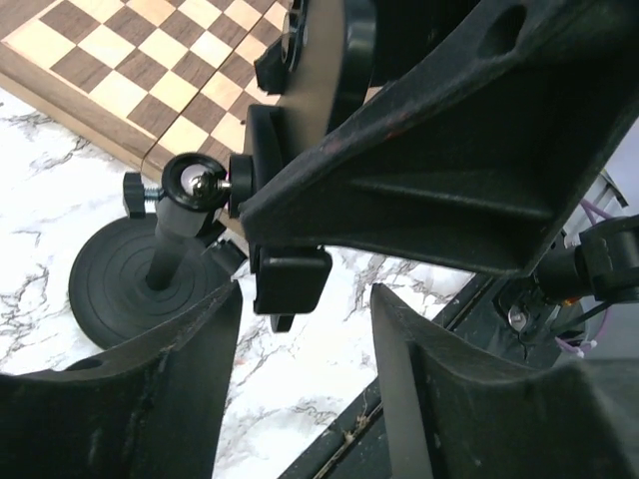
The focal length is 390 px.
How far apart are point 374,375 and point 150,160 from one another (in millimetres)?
270

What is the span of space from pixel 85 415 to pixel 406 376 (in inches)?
2.44

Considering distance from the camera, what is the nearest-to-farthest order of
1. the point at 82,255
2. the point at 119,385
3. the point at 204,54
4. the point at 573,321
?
the point at 119,385 → the point at 82,255 → the point at 204,54 → the point at 573,321

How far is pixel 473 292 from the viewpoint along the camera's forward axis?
45.7 centimetres

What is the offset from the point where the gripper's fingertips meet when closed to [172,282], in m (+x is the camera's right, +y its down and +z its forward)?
(-0.106, 0.010, 0.143)

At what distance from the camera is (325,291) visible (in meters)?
0.37

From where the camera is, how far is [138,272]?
28.6 cm

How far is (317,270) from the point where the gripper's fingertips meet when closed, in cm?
2.5

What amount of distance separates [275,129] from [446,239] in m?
0.09

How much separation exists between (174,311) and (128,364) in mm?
225

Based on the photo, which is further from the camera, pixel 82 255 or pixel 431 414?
pixel 82 255

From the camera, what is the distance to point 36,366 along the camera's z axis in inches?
9.94

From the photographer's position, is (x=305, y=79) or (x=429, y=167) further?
(x=305, y=79)

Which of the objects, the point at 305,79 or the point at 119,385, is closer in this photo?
the point at 119,385

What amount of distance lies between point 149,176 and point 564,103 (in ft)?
0.99

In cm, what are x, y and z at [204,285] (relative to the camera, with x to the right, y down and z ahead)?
(-9.2, 3.2, 30.4)

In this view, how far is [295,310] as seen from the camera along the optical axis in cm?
14.3

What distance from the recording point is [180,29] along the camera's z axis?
344 mm

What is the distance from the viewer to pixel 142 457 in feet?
0.23

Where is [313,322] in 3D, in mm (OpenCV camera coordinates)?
(-8, 71, 352)

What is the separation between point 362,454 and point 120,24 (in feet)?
1.37

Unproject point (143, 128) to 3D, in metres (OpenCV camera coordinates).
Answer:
(-0.140, -0.091, 0.303)

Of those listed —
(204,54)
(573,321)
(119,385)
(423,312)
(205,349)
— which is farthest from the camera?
(573,321)

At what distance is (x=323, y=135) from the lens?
97mm

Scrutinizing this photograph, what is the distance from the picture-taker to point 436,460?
7.0cm

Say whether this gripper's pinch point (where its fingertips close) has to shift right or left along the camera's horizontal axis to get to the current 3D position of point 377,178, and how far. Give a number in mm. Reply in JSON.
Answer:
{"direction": "right", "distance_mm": 20}

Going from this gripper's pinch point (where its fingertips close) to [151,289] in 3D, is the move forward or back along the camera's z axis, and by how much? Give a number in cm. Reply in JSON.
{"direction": "forward", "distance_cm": 13.6}
